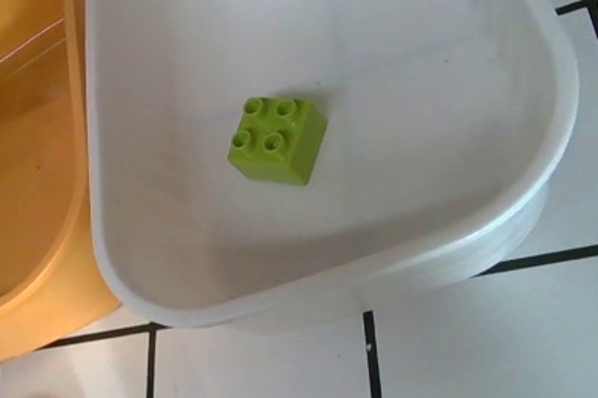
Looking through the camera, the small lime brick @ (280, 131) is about 25.3 centimetres away.
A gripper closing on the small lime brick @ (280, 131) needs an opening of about 3.7 centimetres.
